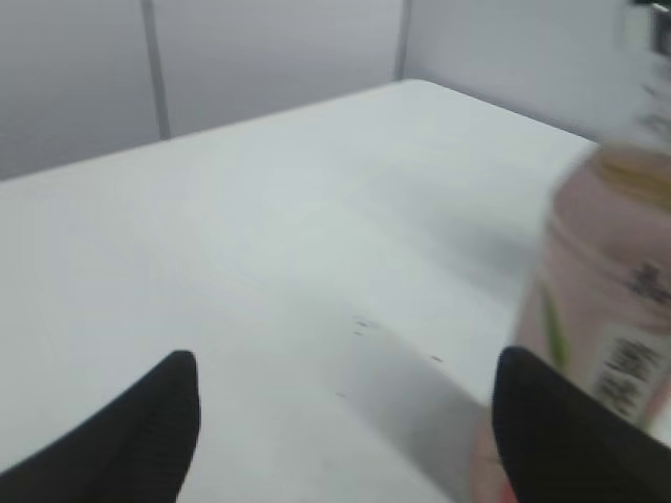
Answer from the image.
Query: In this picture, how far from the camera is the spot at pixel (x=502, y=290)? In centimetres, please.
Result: From the viewpoint of this photo, the spot at pixel (x=502, y=290) is 42.1 cm away.
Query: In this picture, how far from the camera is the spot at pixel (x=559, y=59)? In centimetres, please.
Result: From the viewpoint of this photo, the spot at pixel (x=559, y=59) is 73.2 cm away.
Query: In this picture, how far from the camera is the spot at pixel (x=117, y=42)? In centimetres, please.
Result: From the viewpoint of this photo, the spot at pixel (x=117, y=42) is 59.0 cm away.
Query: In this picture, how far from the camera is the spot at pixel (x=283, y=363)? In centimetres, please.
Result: From the viewpoint of this photo, the spot at pixel (x=283, y=363) is 33.5 cm away.
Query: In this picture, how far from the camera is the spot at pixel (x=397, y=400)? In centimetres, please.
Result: From the viewpoint of this photo, the spot at pixel (x=397, y=400) is 31.9 cm away.
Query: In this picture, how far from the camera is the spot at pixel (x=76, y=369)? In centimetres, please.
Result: From the viewpoint of this photo, the spot at pixel (x=76, y=369) is 31.8 cm away.
